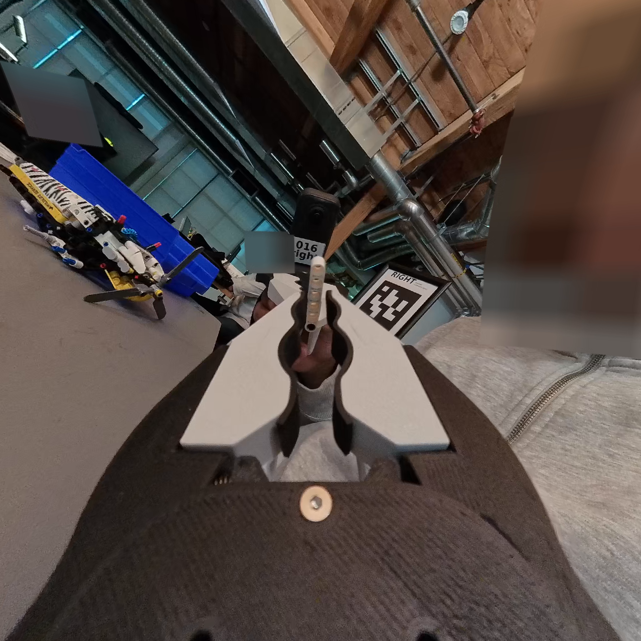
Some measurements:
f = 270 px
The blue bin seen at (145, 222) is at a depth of 0.481 m.
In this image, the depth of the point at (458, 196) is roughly 3.262 m.
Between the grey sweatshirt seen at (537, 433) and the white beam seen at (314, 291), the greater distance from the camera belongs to the grey sweatshirt.
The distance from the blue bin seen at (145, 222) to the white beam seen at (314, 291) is 0.486 m.
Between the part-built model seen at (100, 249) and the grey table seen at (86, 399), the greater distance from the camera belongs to the part-built model.
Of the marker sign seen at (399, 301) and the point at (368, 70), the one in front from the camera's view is the marker sign seen at (399, 301).
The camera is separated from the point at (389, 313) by 0.794 m.
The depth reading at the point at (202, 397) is 0.076 m.
